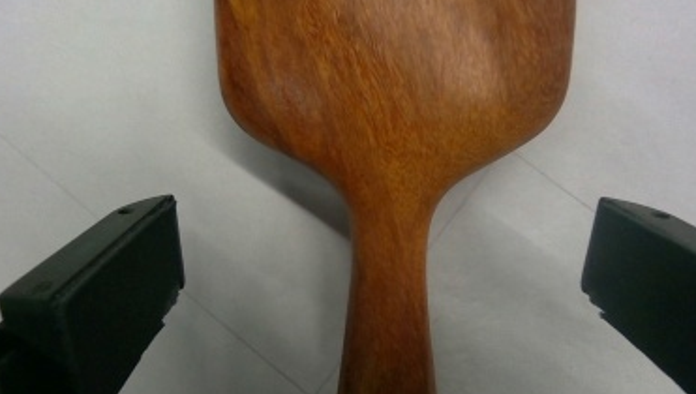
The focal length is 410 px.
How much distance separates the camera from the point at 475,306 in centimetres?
11.9

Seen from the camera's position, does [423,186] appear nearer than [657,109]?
Yes

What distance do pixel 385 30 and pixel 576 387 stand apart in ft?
0.367

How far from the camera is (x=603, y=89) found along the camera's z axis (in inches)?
4.99

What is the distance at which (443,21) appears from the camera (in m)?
0.070

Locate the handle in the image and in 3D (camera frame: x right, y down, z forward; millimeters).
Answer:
(387, 321), at (7, 24, 78)

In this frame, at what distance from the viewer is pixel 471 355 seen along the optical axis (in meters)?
0.118

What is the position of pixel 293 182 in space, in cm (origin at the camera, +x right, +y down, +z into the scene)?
(-1.6, -0.4, 12.3)

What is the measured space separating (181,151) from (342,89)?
6.8 centimetres

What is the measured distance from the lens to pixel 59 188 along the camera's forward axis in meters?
0.122

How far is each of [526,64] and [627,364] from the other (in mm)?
93

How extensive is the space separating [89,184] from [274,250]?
60 millimetres

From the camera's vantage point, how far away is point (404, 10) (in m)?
0.070

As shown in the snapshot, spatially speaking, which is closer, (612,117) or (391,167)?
(391,167)

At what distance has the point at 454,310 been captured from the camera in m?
0.119

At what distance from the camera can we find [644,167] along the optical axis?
0.124 meters

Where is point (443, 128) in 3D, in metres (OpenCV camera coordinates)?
(0.020, -0.014, 0.085)
